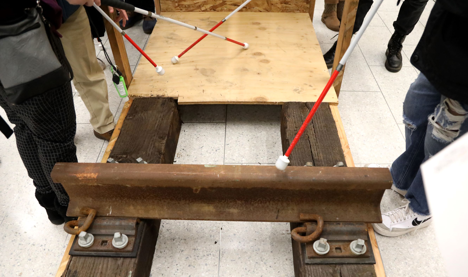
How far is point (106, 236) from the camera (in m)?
1.202
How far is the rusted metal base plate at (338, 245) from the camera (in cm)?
116.0
